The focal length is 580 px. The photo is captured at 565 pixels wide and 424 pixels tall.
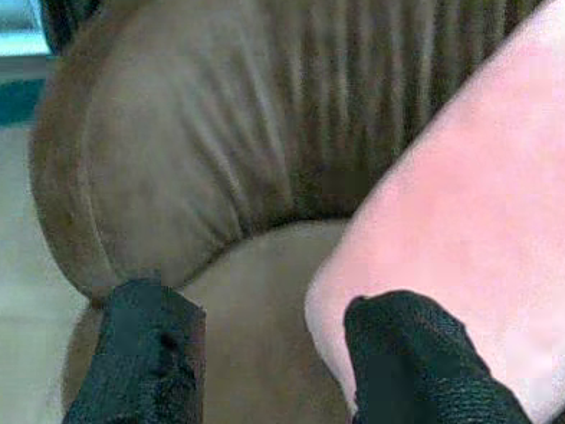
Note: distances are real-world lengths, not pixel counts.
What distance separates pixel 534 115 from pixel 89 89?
1.394 feet

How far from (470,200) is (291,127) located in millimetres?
332

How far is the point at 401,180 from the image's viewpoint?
1.702ft

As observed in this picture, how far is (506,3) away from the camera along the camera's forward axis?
67.6cm

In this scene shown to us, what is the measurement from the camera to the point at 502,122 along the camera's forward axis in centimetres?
45.7

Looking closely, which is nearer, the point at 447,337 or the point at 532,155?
the point at 447,337

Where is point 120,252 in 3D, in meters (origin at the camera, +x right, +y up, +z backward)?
(-0.181, -0.045, -0.632)

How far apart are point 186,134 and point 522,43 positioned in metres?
0.351

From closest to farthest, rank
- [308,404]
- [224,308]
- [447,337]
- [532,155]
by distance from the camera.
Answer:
[447,337] < [532,155] < [308,404] < [224,308]

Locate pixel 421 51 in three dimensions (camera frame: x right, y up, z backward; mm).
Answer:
(160, 184, -704)

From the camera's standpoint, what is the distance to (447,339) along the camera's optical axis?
78 mm

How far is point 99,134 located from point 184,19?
17.1 cm

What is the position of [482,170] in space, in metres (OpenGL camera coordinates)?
(0.148, 0.030, -0.450)

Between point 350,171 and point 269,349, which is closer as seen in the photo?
point 269,349

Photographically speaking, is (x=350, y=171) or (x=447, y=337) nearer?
(x=447, y=337)

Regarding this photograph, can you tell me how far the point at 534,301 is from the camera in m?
0.399

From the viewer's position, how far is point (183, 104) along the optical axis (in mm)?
664

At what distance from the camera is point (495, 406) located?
0.067m

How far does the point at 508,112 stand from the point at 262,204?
37.2cm

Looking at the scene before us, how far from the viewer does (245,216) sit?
2.492 feet

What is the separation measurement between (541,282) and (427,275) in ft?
0.264

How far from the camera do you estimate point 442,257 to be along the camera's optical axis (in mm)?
447

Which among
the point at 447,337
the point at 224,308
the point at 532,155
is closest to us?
the point at 447,337
